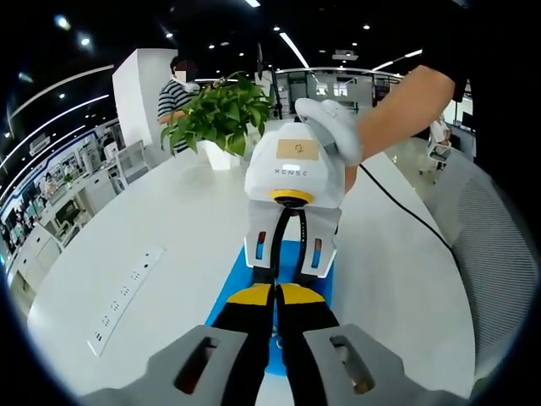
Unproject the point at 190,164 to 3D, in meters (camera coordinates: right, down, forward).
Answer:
(-0.401, -0.187, 0.782)

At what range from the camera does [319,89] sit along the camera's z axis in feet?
16.620

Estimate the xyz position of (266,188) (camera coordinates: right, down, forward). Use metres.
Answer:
(-0.004, -0.010, 0.112)

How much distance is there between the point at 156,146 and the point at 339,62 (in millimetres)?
5842

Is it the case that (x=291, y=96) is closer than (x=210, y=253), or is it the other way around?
(x=210, y=253)

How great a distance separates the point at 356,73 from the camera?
4.299 m

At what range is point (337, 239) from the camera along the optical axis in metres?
0.295

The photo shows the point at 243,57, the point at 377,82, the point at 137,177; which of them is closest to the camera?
the point at 137,177

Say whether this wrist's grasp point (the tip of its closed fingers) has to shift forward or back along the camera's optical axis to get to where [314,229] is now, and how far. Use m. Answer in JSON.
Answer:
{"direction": "forward", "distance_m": 0.041}

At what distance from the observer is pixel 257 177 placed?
0.109 m

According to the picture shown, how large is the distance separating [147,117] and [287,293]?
10.536ft

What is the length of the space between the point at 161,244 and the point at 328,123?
0.391 metres

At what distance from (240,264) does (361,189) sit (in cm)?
35.1

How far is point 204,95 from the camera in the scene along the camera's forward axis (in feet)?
1.659

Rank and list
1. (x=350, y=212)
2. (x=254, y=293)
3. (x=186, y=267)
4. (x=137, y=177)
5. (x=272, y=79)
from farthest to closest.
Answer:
(x=137, y=177) → (x=272, y=79) → (x=350, y=212) → (x=186, y=267) → (x=254, y=293)

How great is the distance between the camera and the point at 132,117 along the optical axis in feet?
6.921

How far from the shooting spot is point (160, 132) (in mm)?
2404

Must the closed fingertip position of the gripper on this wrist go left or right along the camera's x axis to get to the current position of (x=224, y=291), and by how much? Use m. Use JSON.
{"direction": "left", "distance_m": 0.060}

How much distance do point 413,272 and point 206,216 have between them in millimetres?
436

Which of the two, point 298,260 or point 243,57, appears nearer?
point 298,260

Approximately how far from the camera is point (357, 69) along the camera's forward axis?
13.827ft

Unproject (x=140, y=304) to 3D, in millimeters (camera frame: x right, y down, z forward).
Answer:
(-226, 173, 203)

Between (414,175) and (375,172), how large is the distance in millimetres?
2465

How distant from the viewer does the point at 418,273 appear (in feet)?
0.646

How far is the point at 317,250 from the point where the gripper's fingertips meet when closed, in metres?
0.054

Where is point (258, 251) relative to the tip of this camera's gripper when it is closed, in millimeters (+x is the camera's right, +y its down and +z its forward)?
(-18, -13, 48)

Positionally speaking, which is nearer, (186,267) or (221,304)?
(221,304)
